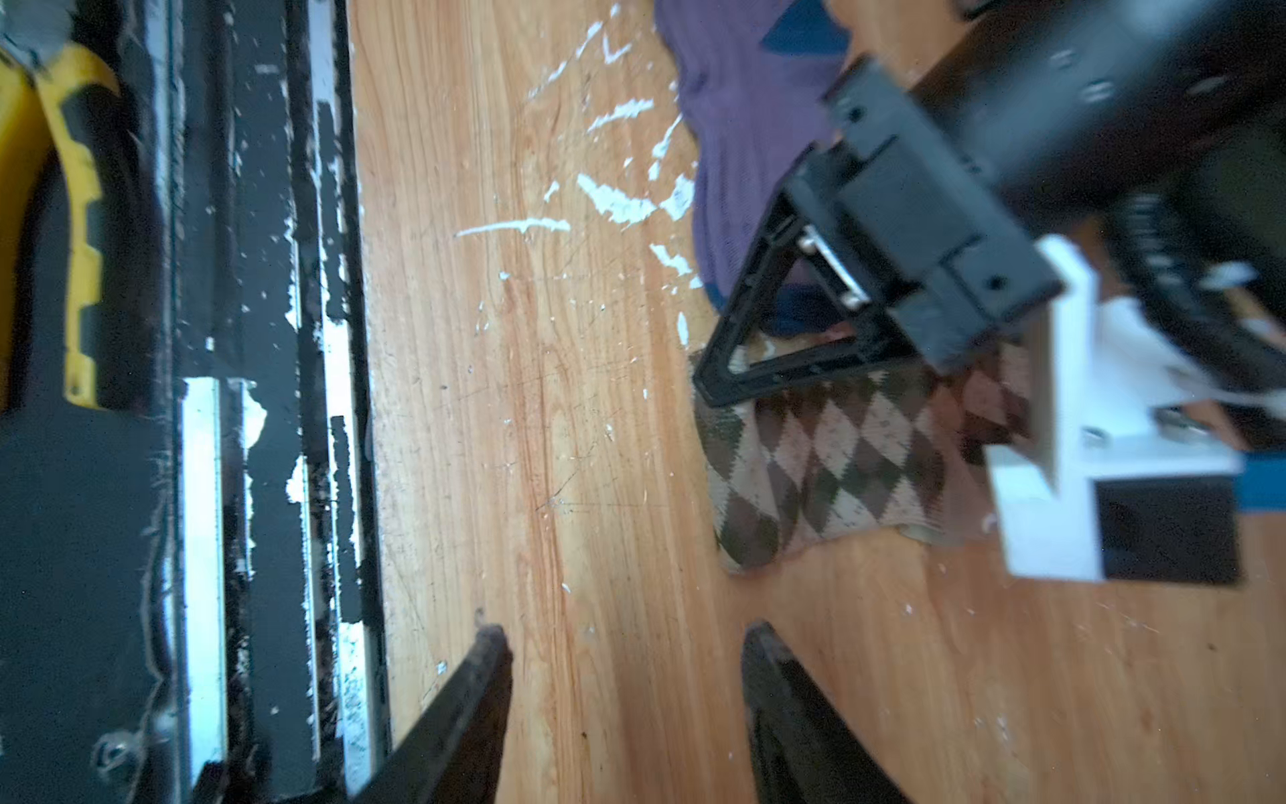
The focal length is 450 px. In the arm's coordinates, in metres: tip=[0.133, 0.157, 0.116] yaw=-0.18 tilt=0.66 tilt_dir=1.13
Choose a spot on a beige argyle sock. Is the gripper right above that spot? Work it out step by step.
Beige argyle sock: pixel (821, 461)
Where the gripper would land: (578, 559)
Offset right in the image ≈ 0.114 m
Offset up in the image ≈ 0.038 m
Image right, in the arm's axes = (cos(yaw), sin(yaw)) = (cos(-0.18), sin(-0.18)) = (0.984, -0.179)
Image up, in the arm's axes = (-sin(yaw), cos(yaw)) = (0.179, 0.984)
Move = offset right · image right + offset up · image up = 0.114 · (0.984, -0.179) + 0.038 · (0.179, 0.984) = (0.119, 0.017) m
New position = tip + move = (0.133, 0.157) + (0.119, 0.017) = (0.252, 0.174) m
Length of the move = √(0.119² + 0.017²) = 0.120 m
Lined up (within 0.02 m)? 0.120 ≥ 0.02, so no
